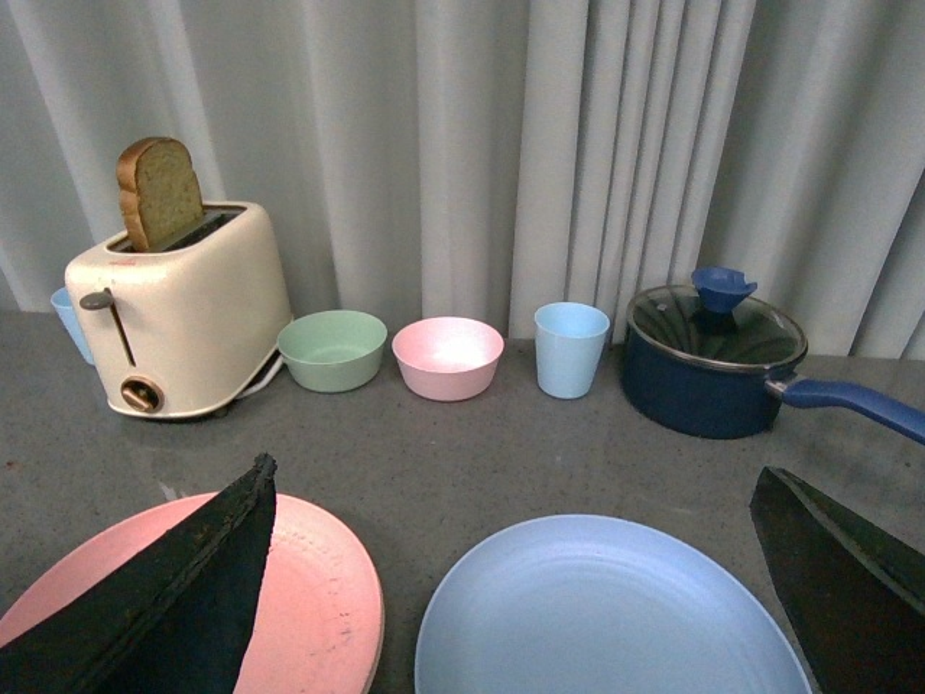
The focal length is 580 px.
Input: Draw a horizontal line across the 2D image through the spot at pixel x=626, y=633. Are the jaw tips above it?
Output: Yes.
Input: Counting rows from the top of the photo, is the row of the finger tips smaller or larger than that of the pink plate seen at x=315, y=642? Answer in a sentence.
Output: The row number is smaller for the finger tips.
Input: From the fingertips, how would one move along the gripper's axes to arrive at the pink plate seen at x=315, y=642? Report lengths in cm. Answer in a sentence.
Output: Relative to the gripper's fingertips, the pink plate seen at x=315, y=642 is positioned 10.0 centimeters left, 26.3 centimeters down and 14.1 centimeters forward.
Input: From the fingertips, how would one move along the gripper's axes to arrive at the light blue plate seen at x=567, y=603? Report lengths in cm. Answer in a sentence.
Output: Relative to the gripper's fingertips, the light blue plate seen at x=567, y=603 is positioned 6.2 centimeters right, 26.8 centimeters down and 17.4 centimeters forward.
